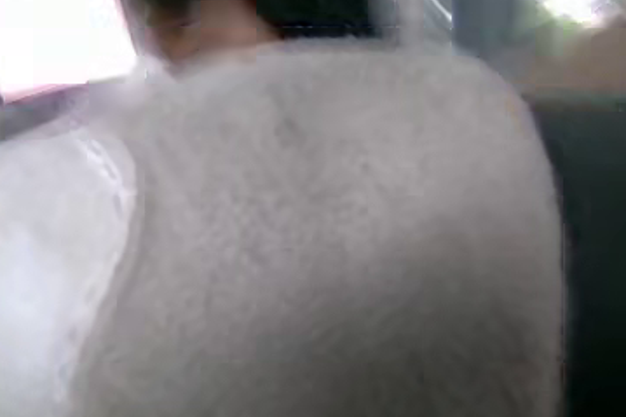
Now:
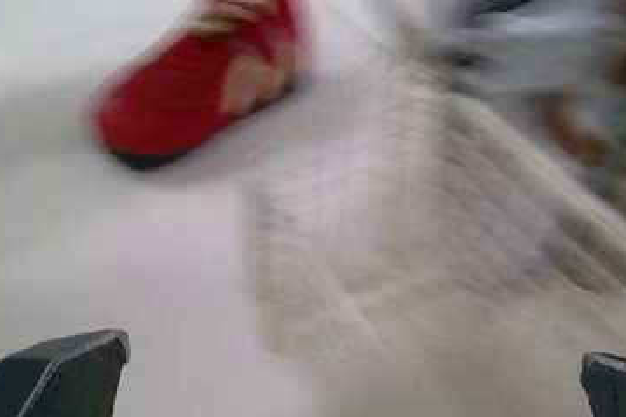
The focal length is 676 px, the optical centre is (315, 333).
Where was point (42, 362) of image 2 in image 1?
on the gripper
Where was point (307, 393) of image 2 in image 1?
out of view
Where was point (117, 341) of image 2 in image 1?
on the gripper
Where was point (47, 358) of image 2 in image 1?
on the gripper
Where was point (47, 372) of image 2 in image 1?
on the gripper
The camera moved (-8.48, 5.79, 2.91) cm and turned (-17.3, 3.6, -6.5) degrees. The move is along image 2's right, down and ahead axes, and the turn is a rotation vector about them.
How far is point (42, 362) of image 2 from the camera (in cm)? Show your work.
Same point in image 1: it moves with the camera, so can't triangulate
Estimated depth ~ 7.8 cm
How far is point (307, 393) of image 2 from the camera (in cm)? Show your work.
Same point in image 1: out of view, so can't triangulate
Estimated depth ~ 28.9 cm
